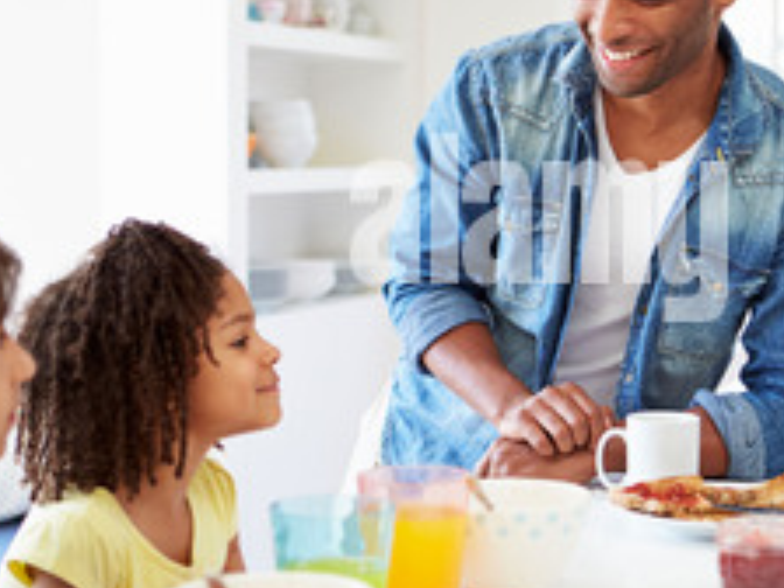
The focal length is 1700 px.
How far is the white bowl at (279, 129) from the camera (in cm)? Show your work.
Opposite edges: (283, 98), (283, 168)
Actual size: about 19.5 cm
Size in pixels = 168 - 98 = 70 px
Distance = focal length * actual size / size in pixels = 1700 * 19.5 / 70 = 473.6 cm
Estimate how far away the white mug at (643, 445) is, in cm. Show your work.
Opposite edges: (594, 454), (701, 440)
Actual size: about 11.0 cm
Size in pixels = sqrt((701 - 594)^2 + (454 - 440)^2) = 108 px
Distance = focal length * actual size / size in pixels = 1700 * 11.0 / 108 = 173.1 cm
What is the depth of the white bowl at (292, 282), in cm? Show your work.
Opposite edges: (247, 285), (337, 277)
Actual size: about 24.8 cm
Size in pixels = sqrt((337 - 247)^2 + (285 - 277)^2) = 90 px
Distance = focal length * actual size / size in pixels = 1700 * 24.8 / 90 = 468.4 cm
